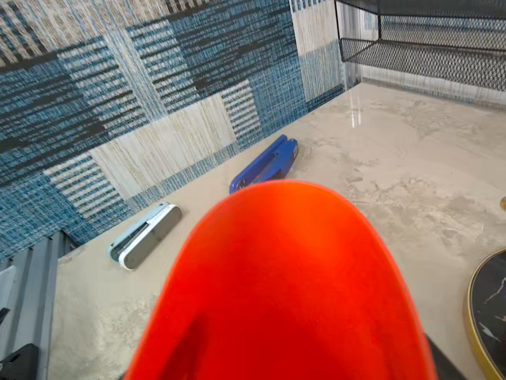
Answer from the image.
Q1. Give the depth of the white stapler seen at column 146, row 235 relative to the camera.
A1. 369 mm

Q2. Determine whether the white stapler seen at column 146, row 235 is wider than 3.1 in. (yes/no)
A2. no

